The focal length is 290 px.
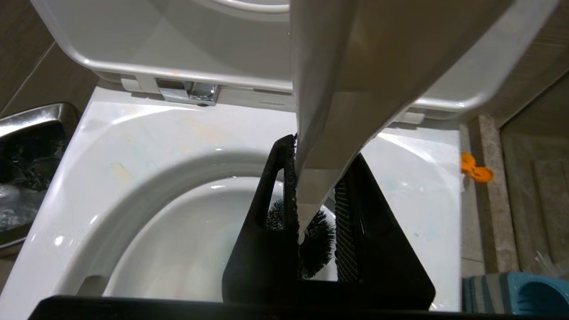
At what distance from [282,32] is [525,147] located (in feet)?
2.549

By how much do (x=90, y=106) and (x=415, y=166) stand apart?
1.137 ft

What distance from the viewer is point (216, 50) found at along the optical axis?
24.8cm

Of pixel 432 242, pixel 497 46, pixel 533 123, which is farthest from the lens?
pixel 533 123

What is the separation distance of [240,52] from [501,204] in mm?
669

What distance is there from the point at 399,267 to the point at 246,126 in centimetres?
24.4

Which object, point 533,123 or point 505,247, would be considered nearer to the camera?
point 505,247

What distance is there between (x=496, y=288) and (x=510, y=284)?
33 mm

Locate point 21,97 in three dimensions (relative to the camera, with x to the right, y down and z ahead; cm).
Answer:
(-48.4, -11.2, 52.1)

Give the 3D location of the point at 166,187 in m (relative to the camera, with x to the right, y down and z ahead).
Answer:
(-0.125, 0.031, 0.303)

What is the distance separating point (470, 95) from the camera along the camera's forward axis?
9.68 inches

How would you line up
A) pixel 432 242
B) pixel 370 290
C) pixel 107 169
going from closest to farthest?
pixel 370 290 → pixel 432 242 → pixel 107 169

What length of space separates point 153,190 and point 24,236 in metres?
0.238

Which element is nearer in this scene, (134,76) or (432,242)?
(432,242)

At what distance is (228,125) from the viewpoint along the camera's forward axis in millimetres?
298

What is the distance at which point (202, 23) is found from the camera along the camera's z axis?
228 millimetres

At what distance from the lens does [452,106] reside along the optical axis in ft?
0.843

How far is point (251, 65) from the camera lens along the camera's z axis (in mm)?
257

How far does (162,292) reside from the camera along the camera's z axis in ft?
1.116

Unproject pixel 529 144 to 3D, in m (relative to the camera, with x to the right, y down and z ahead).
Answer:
(0.619, -0.035, 0.713)

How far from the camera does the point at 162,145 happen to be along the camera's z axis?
0.290m

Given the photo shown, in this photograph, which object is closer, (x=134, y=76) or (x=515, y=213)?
(x=134, y=76)

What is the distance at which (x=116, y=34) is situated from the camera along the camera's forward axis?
9.90 inches
